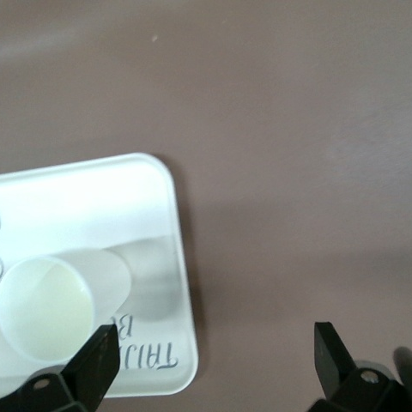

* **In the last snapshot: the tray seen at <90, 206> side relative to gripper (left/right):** left
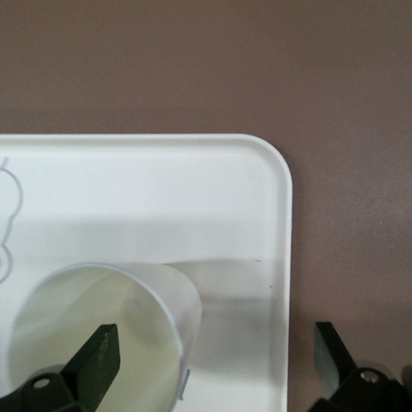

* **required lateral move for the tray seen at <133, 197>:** left
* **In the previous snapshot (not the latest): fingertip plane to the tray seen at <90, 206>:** 6 inches
